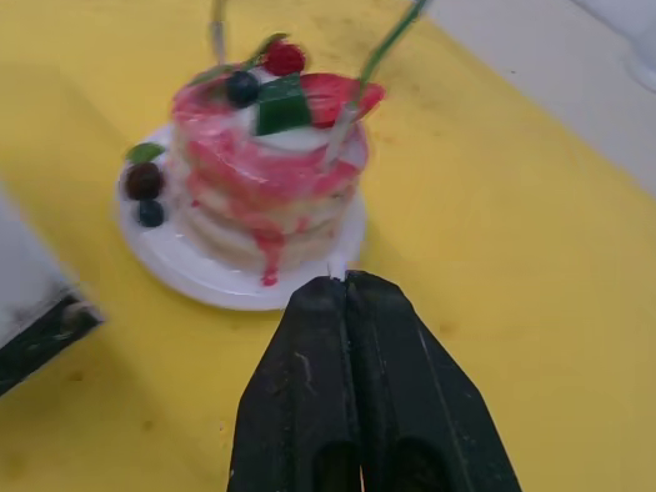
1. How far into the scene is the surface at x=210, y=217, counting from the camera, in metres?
0.204 m
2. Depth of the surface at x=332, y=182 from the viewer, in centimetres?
19.2 cm
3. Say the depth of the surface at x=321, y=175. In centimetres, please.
18.8 cm
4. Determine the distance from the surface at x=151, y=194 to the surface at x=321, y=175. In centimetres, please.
8.0 cm
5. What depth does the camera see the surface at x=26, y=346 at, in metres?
0.122 m
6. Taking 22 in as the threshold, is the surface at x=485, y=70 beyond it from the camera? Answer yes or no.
No
